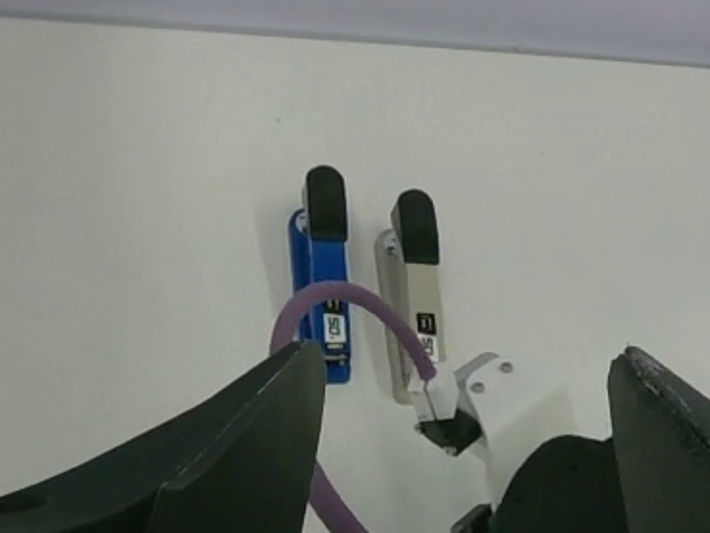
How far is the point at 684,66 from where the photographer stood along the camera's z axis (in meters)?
0.896

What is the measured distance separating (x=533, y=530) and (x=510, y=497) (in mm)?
17

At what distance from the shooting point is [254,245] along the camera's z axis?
0.566m

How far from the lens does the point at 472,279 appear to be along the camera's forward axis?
587 mm

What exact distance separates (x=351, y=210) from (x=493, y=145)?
7.05 inches

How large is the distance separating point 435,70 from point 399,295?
33.0 cm

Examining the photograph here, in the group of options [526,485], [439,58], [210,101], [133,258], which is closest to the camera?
[526,485]

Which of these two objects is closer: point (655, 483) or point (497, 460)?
point (655, 483)

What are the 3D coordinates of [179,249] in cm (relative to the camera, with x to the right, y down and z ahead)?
(-12.1, -1.2, 55.0)

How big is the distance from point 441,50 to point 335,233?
35.7 cm

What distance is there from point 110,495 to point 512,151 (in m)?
0.665

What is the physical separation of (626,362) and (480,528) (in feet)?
0.707

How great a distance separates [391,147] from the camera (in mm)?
671

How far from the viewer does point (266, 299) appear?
0.536 meters

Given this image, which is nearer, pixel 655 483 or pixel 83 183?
pixel 655 483

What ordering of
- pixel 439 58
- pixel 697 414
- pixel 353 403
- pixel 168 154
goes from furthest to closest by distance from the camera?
pixel 439 58 → pixel 168 154 → pixel 353 403 → pixel 697 414

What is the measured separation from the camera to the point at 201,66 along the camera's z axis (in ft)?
2.265

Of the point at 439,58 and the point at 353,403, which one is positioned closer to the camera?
the point at 353,403

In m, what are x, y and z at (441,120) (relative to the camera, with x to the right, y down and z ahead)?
(0.083, -0.139, 0.713)

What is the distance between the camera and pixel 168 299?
20.51 inches

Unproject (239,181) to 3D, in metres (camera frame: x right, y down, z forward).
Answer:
(-0.088, -0.066, 0.606)

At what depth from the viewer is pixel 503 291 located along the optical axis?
1.914 feet

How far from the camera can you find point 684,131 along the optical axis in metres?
0.796
